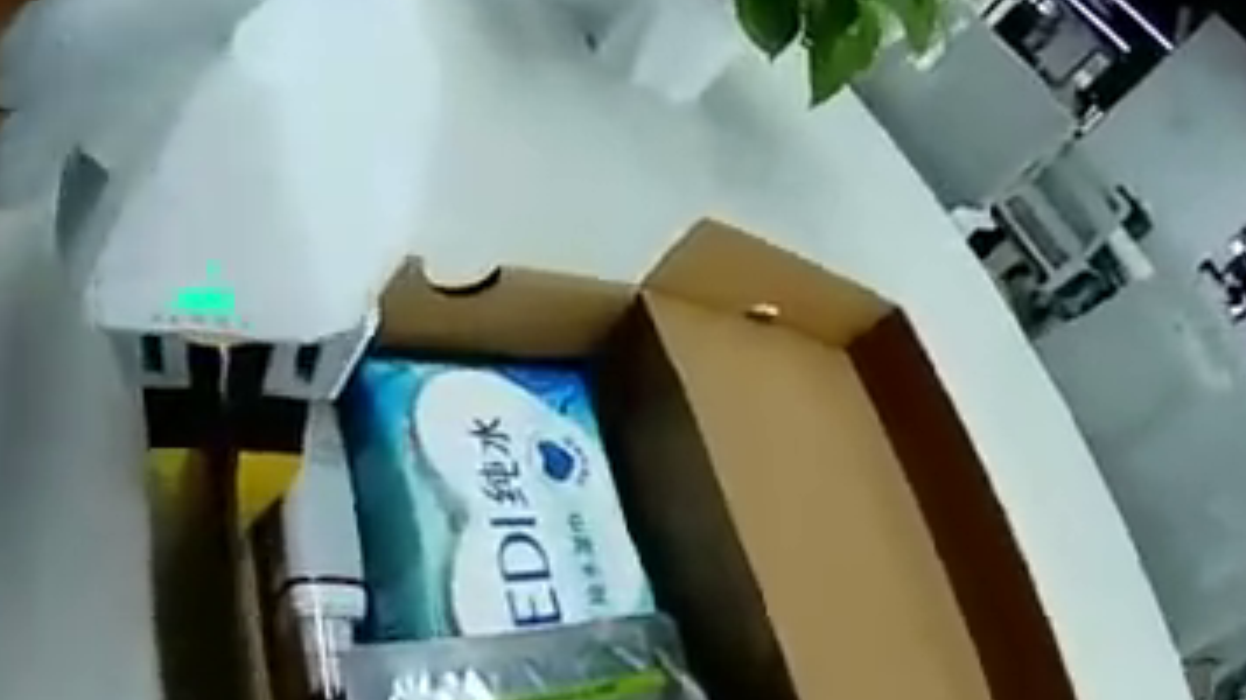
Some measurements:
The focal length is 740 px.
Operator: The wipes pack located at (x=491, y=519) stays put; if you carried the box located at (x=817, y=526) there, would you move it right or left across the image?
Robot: left
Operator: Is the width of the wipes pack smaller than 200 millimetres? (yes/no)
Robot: Yes
